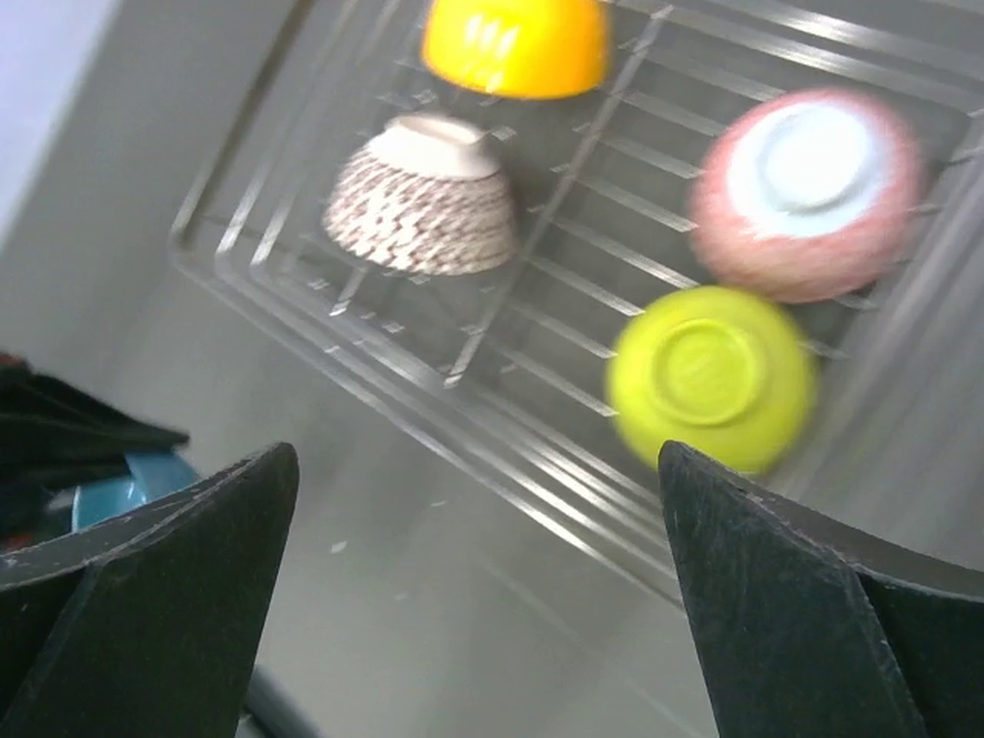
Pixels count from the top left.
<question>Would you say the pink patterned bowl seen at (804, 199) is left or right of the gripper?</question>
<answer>right</answer>
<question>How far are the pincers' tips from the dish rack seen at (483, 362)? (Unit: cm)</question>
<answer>27.7</answer>
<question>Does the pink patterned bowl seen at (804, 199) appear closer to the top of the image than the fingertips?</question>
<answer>yes</answer>
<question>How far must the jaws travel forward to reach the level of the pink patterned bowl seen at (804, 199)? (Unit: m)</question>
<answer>0.169</answer>
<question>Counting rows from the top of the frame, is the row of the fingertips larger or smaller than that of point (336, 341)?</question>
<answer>larger</answer>
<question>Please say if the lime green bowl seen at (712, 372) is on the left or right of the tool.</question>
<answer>right</answer>
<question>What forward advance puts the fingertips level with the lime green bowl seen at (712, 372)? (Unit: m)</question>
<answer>0.108</answer>
